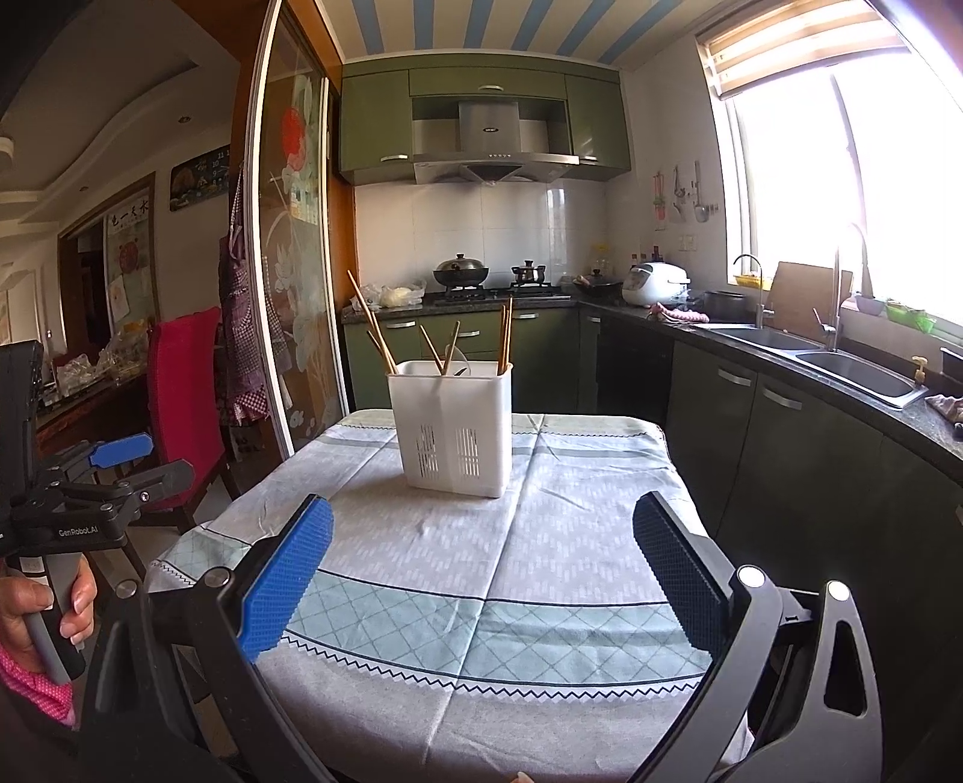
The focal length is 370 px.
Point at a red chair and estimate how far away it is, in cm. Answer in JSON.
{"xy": [181, 392], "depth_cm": 88.5}
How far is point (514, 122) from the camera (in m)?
1.775
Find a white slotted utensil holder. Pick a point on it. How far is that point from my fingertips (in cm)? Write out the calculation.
Where the fingertips would meet: at (481, 500), depth ≈ 12.9 cm
White slotted utensil holder: at (453, 426), depth ≈ 42.5 cm
Forward = object depth - fingertip depth = 42.5 - 12.9 = 29.6 cm
Right of the fingertips ≈ -3.0 cm
Down from the fingertips ≈ -0.3 cm
Distance = √(forward² + right² + down²) = √(29.6² + (-3.0)² + (-0.3)²) = 29.8 cm
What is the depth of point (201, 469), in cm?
103.5
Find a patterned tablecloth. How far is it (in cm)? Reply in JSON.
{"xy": [512, 542], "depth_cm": 36.8}
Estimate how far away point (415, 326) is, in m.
1.889
